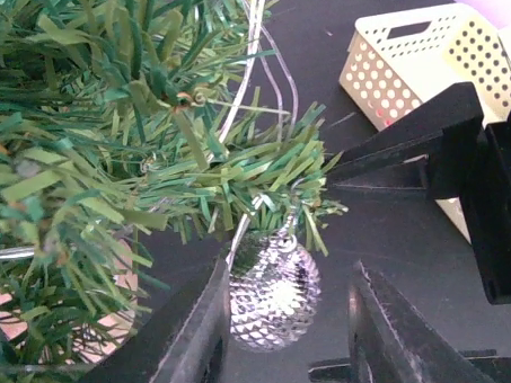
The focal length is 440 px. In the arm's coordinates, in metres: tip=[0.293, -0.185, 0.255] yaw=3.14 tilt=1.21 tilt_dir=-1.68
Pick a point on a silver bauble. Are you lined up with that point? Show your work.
Silver bauble: at (275, 274)
Going straight down, the gripper lands: below the picture
Error right in the picture ≈ 0.012 m
Error up in the picture ≈ 0.036 m
Picture right, in the arm's axes = (cos(yaw), sin(yaw)) = (cos(3.14), sin(3.14)) = (-1.000, 0.002)
Picture up, in the arm's axes = (-sin(yaw), cos(yaw)) = (-0.002, -1.000)
Move = error right · picture right + error up · picture up = 0.012 · (-1.000, 0.002) + 0.036 · (-0.002, -1.000) = (-0.012, -0.036) m
Target = tip + move = (0.293, -0.185) + (-0.012, -0.036) = (0.281, -0.221) m
Length of the move = √((-0.012)² + (-0.036)²) = 0.038 m
Lined up (within 0.02 m)? 0.038 ≥ 0.02, so no
